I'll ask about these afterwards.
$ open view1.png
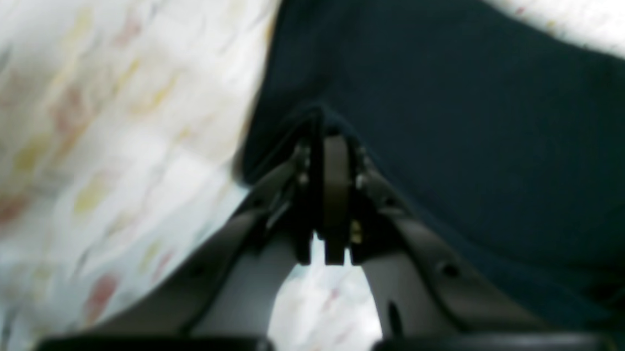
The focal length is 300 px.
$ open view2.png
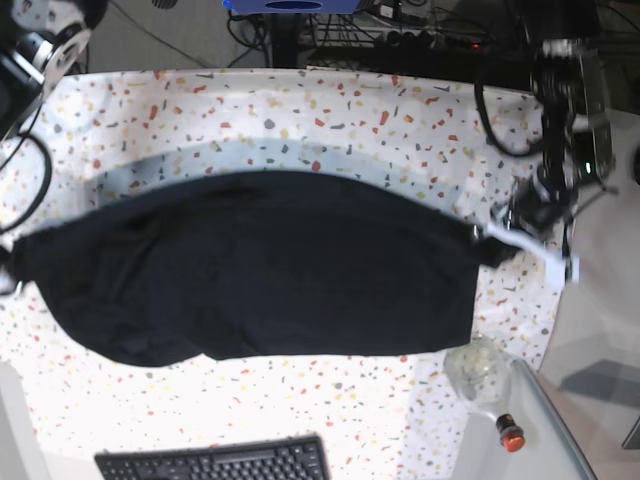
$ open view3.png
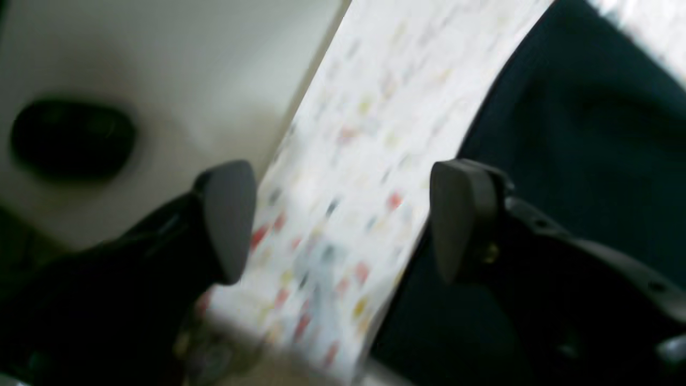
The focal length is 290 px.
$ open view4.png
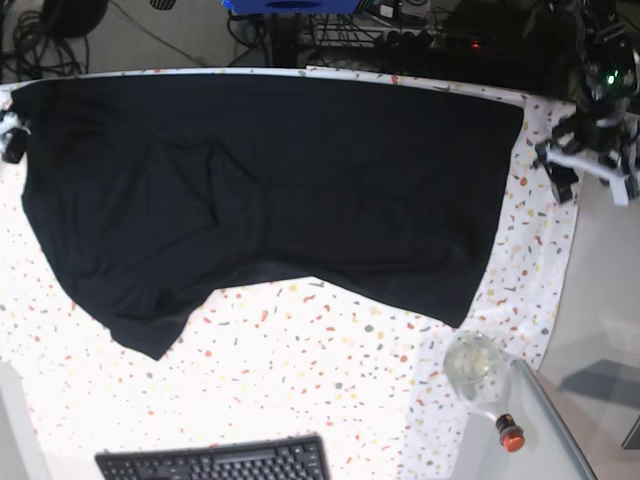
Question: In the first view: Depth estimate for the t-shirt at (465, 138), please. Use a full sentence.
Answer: The z-distance from the camera to the t-shirt at (465, 138) is 241 mm.

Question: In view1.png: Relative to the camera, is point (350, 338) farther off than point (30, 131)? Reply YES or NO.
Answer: YES.

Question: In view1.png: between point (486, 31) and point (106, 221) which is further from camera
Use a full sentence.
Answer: Comparing point (486, 31) with point (106, 221), the object at greater depth is point (486, 31).

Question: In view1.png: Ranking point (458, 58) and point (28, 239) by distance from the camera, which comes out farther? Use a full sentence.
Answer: Depth comparison of point (458, 58) and point (28, 239): the farther is point (458, 58).

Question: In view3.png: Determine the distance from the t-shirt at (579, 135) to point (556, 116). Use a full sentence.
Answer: The straight-line distance between the t-shirt at (579, 135) and point (556, 116) is 23 mm.

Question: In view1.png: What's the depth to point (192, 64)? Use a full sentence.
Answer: The distance from the camera to point (192, 64) is 203 mm.

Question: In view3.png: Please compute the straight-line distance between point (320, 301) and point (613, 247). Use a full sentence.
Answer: The direct distance between point (320, 301) and point (613, 247) works out to 229 mm.

